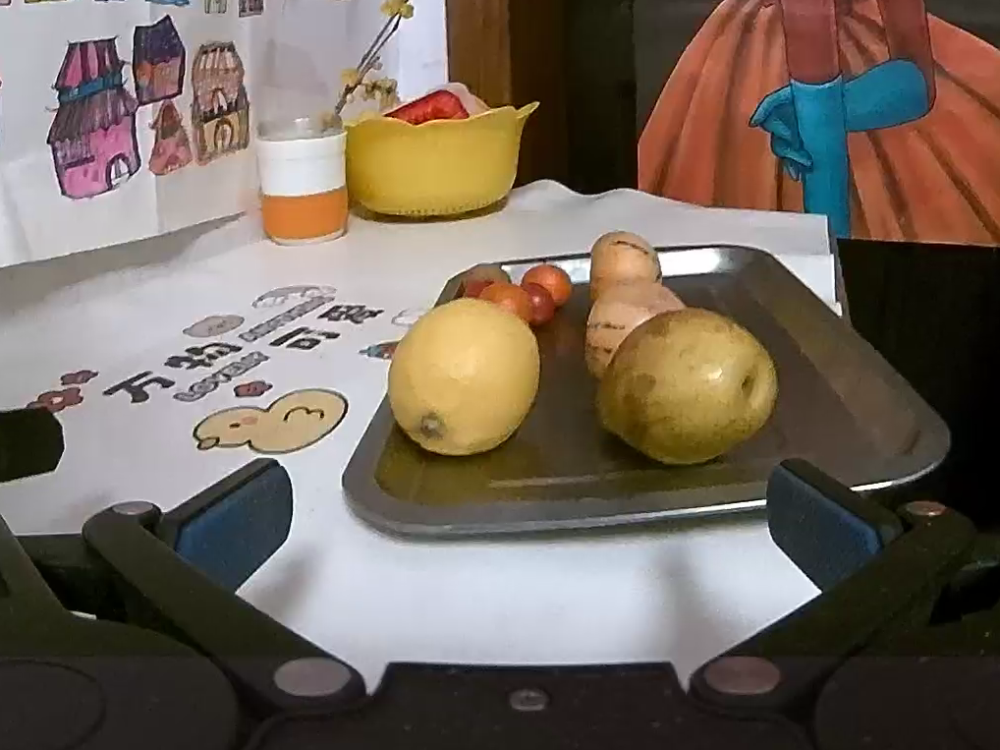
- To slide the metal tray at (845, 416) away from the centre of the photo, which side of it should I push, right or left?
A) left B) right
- A
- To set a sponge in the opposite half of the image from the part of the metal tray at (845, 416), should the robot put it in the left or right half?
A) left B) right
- A
